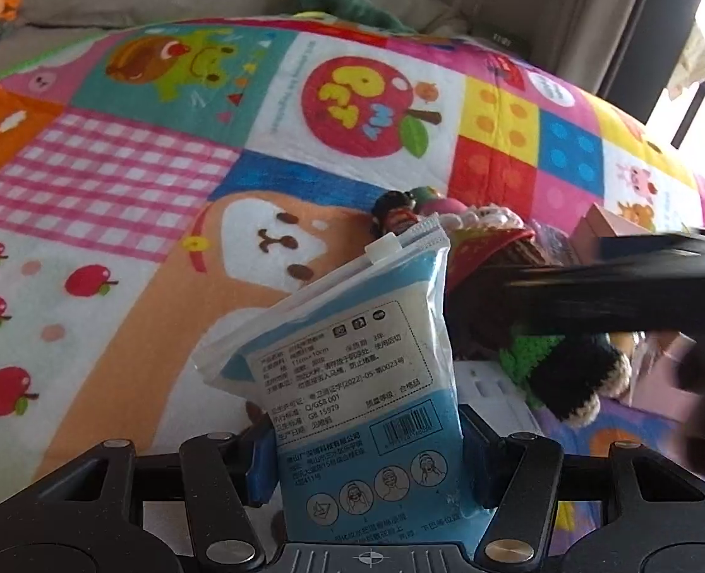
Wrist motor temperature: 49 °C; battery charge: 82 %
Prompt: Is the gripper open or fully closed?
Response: The gripper is partly open, with its two jaws apart on either side of a packet.

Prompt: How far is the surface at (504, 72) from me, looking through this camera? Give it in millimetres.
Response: 540

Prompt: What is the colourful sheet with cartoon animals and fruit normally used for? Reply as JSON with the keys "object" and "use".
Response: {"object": "colourful patchwork blanket", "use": "covering a bed or keeping someone warm"}

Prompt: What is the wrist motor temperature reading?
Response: 49 °C

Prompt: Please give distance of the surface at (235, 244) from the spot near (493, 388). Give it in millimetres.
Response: 182

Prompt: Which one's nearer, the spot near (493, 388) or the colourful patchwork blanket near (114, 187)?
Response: spot near (493, 388)

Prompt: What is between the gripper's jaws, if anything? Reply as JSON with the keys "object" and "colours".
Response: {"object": "plastic zip packet with printed text", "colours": ["blue", "white"]}

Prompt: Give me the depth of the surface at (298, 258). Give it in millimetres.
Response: 305

